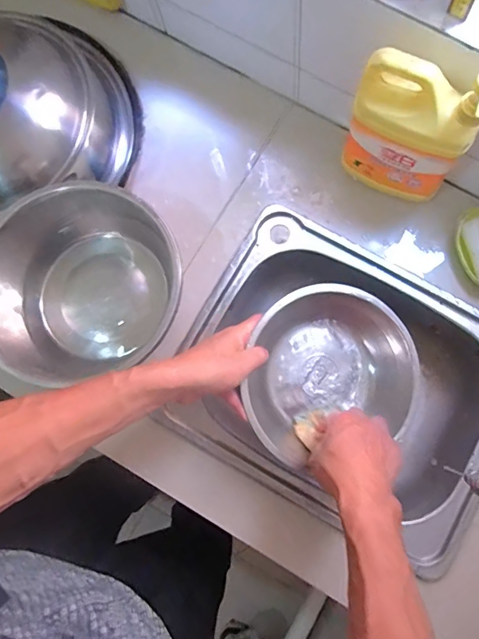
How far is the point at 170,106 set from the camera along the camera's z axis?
74.1cm

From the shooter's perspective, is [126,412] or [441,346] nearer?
[126,412]

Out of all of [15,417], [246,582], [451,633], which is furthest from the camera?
[246,582]

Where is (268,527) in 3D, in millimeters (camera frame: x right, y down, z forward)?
(43, 278, 593)

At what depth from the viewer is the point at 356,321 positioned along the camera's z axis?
59.4cm

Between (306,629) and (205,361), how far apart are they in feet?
3.616

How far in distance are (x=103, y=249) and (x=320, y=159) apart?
1.184 feet

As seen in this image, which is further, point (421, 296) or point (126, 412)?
point (421, 296)

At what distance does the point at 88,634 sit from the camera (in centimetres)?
45.2

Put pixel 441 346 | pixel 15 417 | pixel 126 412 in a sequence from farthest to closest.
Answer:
pixel 441 346, pixel 126 412, pixel 15 417

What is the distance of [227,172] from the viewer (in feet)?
2.255

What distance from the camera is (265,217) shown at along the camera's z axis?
26.40 inches

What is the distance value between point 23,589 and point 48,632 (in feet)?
0.199

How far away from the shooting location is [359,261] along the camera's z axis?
65.5 centimetres

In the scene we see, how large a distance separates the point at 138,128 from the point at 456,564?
80.1 centimetres

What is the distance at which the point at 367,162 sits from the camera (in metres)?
0.597

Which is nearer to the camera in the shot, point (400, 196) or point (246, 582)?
point (400, 196)

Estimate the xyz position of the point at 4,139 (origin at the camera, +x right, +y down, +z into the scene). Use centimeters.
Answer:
(-31.9, -24.9, 64.5)

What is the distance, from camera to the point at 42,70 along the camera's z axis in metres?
0.688

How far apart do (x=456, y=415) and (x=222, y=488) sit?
0.391 m

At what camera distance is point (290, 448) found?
586 mm

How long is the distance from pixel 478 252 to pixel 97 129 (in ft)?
1.986

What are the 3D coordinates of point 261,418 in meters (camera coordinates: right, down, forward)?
(0.033, 0.133, 0.596)
